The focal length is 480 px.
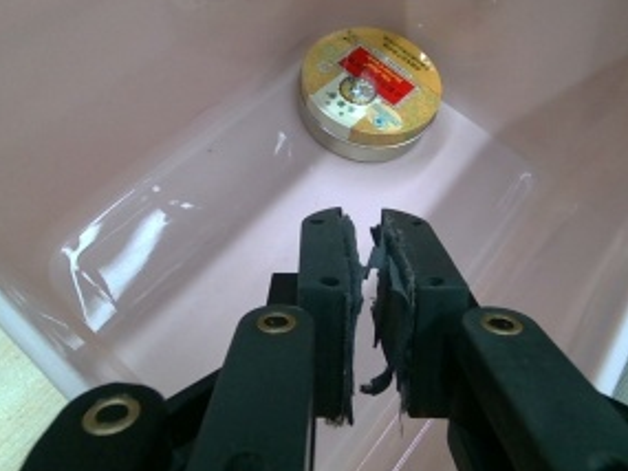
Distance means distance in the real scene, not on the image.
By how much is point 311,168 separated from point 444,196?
0.219 feet

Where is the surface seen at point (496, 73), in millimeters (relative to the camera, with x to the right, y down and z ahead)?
(89, -79, 230)

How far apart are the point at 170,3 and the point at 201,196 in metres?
0.081

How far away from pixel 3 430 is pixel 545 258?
23.5cm

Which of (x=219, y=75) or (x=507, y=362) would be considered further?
(x=219, y=75)

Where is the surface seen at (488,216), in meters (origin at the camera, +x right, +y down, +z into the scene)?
(0.086, -0.009, 0.234)

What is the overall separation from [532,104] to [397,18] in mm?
81

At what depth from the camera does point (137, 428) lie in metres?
0.056

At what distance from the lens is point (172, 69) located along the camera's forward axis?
7.75 inches

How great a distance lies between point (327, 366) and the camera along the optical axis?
0.269ft

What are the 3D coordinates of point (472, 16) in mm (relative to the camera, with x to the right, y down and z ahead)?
(74, -102, 218)

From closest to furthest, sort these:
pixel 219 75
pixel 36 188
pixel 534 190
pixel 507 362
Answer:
pixel 507 362
pixel 36 188
pixel 219 75
pixel 534 190

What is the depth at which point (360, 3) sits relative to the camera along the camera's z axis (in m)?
0.247

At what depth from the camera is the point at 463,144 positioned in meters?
0.251

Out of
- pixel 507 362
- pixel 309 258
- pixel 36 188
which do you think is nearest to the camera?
pixel 507 362

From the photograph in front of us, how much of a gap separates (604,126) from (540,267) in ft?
0.226

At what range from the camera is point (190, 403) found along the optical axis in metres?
0.067

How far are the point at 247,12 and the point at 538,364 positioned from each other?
0.195 m

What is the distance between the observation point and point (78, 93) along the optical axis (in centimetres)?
16.8

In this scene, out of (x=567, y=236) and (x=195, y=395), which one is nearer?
(x=195, y=395)

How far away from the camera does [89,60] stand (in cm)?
16.3

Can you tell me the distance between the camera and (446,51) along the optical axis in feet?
0.787
